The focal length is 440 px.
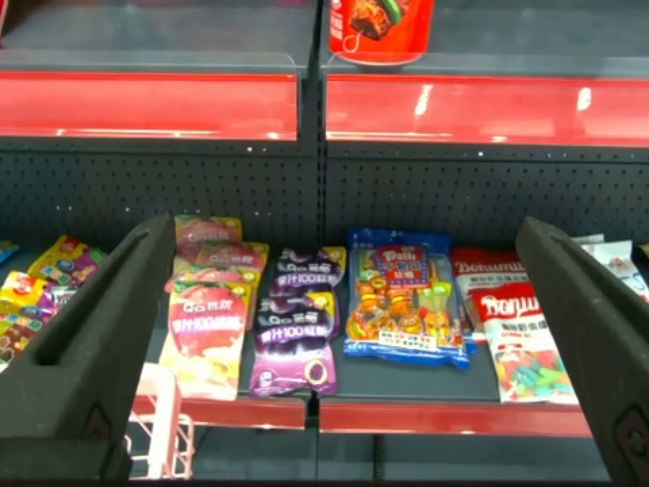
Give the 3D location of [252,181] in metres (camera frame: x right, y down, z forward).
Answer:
(-0.108, -0.092, 0.662)

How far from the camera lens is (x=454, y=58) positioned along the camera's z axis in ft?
0.881

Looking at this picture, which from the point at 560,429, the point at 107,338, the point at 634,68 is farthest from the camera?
the point at 560,429

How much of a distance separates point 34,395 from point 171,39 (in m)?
0.299

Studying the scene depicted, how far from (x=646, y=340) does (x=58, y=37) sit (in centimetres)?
38.3

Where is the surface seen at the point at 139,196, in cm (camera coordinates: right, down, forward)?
(-28.8, -7.2, 68.1)

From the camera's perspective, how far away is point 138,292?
9.9 centimetres

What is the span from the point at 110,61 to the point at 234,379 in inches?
15.74

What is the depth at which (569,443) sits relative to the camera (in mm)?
885

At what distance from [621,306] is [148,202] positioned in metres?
0.689

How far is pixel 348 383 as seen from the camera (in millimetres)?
553

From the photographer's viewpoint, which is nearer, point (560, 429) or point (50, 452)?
point (50, 452)

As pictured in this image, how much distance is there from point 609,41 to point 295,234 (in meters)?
0.497

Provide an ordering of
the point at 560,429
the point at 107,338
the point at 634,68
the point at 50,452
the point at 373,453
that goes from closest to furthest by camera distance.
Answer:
the point at 50,452
the point at 107,338
the point at 634,68
the point at 560,429
the point at 373,453

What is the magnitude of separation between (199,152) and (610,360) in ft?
1.991

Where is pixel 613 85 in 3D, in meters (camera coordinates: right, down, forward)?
(0.170, -0.092, 0.260)

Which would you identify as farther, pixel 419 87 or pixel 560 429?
pixel 560 429

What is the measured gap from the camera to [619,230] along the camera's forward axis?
72.0cm

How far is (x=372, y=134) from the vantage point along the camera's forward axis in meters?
0.272

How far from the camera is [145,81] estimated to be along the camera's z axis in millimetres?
267

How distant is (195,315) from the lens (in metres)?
0.588

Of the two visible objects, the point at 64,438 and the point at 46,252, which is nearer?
the point at 64,438

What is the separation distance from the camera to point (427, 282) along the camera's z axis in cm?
64.0
